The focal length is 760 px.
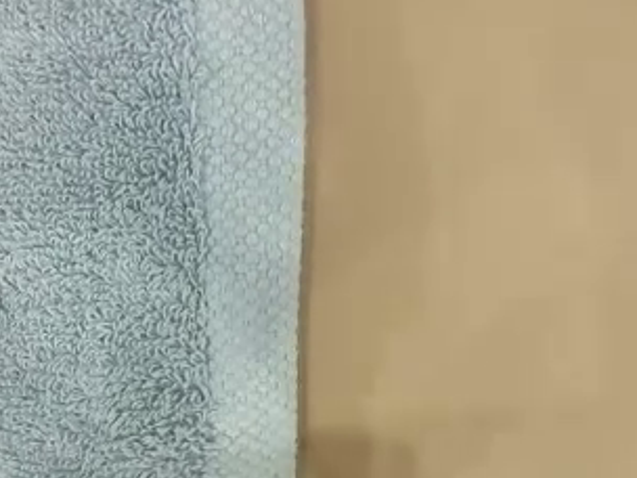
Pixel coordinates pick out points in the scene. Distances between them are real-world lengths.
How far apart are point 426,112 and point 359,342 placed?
0.05m

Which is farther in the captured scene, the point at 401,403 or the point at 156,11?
the point at 401,403

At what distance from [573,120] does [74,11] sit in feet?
0.31

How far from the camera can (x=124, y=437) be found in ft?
0.49

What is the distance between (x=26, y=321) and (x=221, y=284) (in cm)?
4.0

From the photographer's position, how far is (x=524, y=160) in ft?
0.47

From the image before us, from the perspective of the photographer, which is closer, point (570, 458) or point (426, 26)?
point (426, 26)

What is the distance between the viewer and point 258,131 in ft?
0.45

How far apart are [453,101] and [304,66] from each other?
28 millimetres

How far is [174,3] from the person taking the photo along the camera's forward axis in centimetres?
13.1

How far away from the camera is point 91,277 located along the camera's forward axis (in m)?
0.14

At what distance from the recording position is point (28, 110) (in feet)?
0.43

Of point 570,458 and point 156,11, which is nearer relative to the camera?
point 156,11

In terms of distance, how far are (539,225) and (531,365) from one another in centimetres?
3.0

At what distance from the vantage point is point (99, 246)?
139mm

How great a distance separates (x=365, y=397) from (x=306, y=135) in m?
0.05

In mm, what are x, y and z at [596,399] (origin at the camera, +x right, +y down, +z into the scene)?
(62, 33, 157)

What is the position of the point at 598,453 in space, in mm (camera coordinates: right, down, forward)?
(65, 46, 160)

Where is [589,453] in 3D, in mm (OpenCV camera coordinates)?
(62, 46, 160)

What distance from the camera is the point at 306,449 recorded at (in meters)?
0.15

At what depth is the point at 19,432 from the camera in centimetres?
14.5
